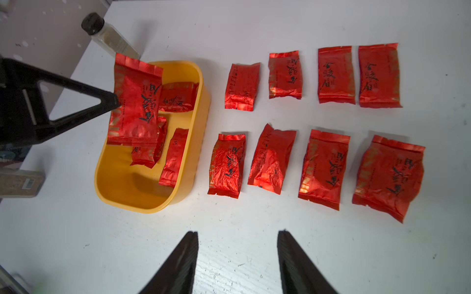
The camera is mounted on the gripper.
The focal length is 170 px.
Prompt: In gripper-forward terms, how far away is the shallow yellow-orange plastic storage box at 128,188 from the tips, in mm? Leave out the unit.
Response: 176

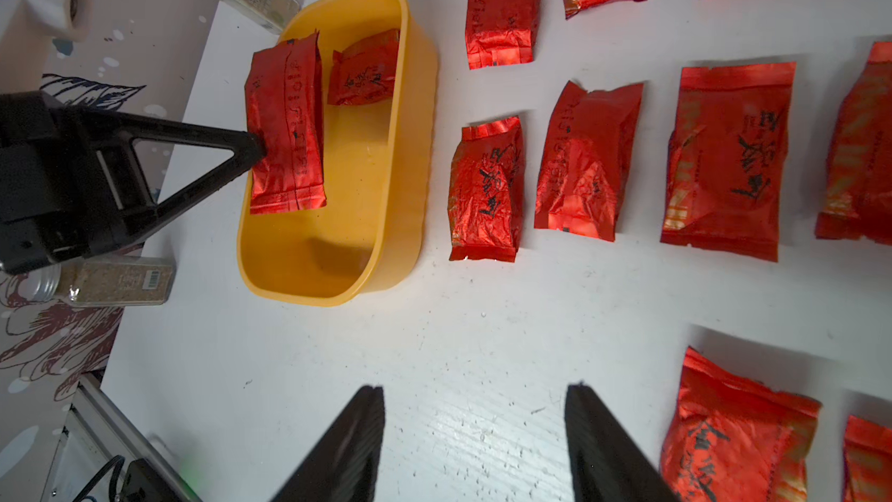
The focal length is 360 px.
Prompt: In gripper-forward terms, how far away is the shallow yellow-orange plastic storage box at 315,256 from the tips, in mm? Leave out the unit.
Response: 224

